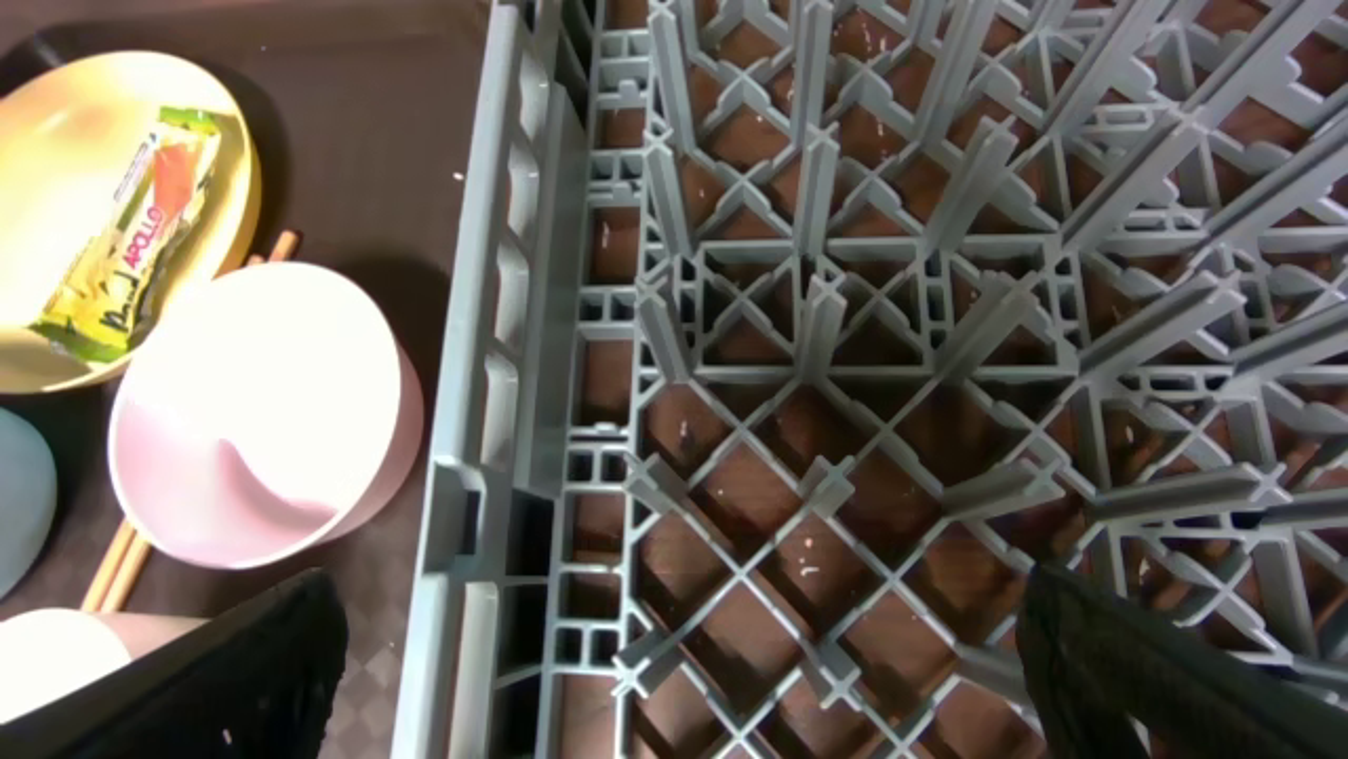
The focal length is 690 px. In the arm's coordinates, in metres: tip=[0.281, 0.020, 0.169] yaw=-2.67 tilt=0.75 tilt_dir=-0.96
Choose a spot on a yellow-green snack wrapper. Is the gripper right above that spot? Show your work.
Yellow-green snack wrapper: pixel (133, 235)
Where the gripper would land: (729, 610)
Error right in the image ≈ -0.283 m
Error up in the image ≈ 0.169 m
Image right, in the arm's axes = (cos(yaw), sin(yaw)) = (cos(-2.67), sin(-2.67)) = (-0.891, -0.454)
Image up, in the arm's axes = (-sin(yaw), cos(yaw)) = (0.454, -0.891)
Move = error right * image right + error up * image up = -0.283 * (-0.891, -0.454) + 0.169 * (0.454, -0.891) = (0.329, -0.022) m
New position = tip + move = (0.281, 0.020) + (0.329, -0.022) = (0.610, -0.002) m
Distance to move = sqrt(0.329^2 + (-0.022)^2) = 0.330 m
Lined up (within 0.02 m)? 0.330 >= 0.02, so no
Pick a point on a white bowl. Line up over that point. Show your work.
White bowl: pixel (264, 412)
Where the gripper would land: (729, 610)
Error right in the image ≈ -0.202 m
Error up in the image ≈ 0.081 m
Image right, in the arm's axes = (cos(yaw), sin(yaw)) = (cos(-2.67), sin(-2.67)) = (-0.891, -0.454)
Image up, in the arm's axes = (-sin(yaw), cos(yaw)) = (0.454, -0.891)
Move = error right * image right + error up * image up = -0.202 * (-0.891, -0.454) + 0.081 * (0.454, -0.891) = (0.217, 0.020) m
New position = tip + move = (0.281, 0.020) + (0.217, 0.020) = (0.498, 0.040) m
Distance to move = sqrt(0.217^2 + 0.020^2) = 0.218 m
Already lined up (within 0.02 m)? 0.218 >= 0.02, so no
